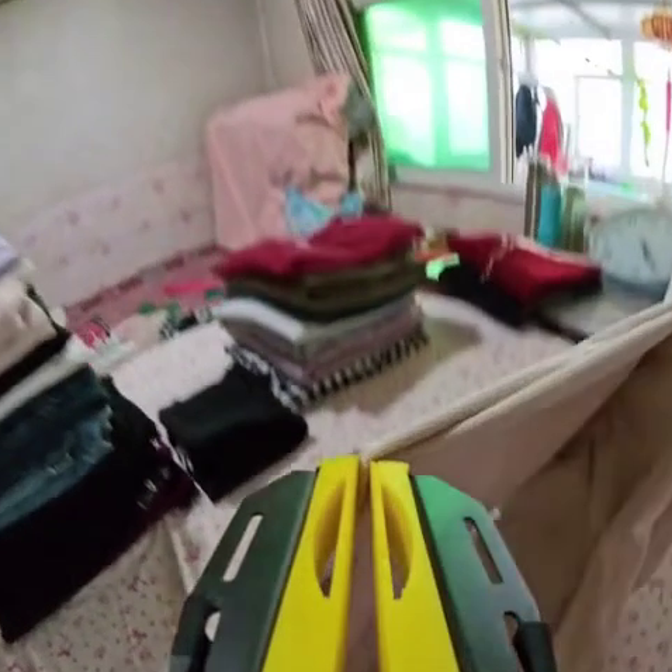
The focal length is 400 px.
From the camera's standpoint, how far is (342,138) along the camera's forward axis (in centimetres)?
217.8

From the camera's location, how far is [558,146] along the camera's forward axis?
12.256ft

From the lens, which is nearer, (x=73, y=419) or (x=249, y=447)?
(x=73, y=419)

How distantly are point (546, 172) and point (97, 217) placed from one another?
265.0cm

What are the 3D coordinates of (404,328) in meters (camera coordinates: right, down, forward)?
(0.151, -0.021, 0.887)

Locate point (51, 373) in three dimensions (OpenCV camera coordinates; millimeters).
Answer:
(-354, 21, 428)

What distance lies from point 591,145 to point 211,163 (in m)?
3.956

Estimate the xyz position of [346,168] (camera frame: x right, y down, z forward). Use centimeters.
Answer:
(4.9, -96.9, 224.5)

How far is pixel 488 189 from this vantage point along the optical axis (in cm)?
179.9

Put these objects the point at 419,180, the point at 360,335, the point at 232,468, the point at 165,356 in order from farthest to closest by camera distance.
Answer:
the point at 419,180 > the point at 165,356 > the point at 360,335 > the point at 232,468

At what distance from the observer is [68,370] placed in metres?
0.444

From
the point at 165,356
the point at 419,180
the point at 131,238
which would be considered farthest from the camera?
the point at 131,238

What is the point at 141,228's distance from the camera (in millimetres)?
2706

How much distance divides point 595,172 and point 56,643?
5.399 metres

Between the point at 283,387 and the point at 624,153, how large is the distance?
484.5cm

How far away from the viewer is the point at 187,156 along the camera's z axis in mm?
2727

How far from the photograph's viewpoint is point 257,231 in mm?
2492

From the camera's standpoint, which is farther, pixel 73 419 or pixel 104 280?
pixel 104 280

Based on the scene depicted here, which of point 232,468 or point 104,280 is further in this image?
point 104,280

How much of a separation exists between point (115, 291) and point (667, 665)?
119.75 inches

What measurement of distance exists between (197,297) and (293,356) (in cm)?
128.9

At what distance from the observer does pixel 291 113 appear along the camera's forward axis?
207.1 centimetres

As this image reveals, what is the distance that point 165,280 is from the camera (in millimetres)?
2400
